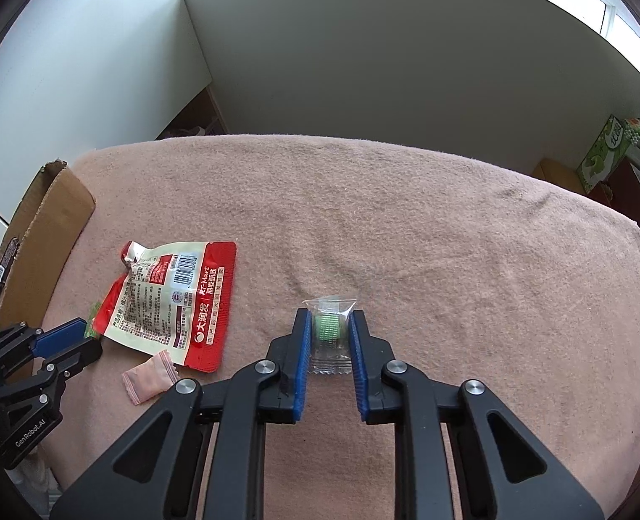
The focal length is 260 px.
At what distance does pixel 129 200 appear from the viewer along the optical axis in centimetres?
19.0

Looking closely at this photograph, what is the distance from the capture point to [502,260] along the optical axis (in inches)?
5.10

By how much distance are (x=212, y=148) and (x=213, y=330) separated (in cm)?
15.8

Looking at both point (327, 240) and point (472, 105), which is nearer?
point (327, 240)

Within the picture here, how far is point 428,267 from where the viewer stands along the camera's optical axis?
13.5cm

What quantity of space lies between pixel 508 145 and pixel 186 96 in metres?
0.872

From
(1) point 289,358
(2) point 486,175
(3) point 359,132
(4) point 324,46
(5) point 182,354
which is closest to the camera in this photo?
(1) point 289,358

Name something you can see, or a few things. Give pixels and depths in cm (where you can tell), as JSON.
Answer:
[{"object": "green carton", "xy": [607, 153]}, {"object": "pink blanket", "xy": [409, 221], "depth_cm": 14.9}]

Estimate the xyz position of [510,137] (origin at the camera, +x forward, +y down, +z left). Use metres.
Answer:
(0.486, -0.318, -0.499)

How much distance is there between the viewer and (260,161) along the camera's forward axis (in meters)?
0.186

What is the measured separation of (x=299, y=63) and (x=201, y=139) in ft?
1.507

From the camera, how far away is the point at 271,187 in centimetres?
17.1

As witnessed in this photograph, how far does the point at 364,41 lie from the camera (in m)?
0.405

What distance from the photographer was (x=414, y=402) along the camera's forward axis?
0.061 m

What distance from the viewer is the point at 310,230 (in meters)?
0.153

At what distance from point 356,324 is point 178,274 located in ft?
0.354

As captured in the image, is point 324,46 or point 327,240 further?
point 324,46

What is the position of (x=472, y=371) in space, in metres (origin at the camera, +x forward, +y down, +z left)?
(0.108, 0.058, -0.078)
